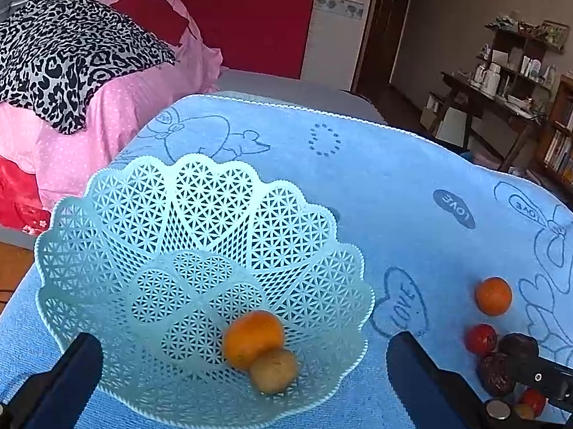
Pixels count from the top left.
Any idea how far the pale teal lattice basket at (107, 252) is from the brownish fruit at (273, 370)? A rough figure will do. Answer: Straight line: 146 mm.
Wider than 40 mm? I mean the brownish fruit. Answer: no
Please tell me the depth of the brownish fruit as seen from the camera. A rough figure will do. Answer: Roughly 183 mm.
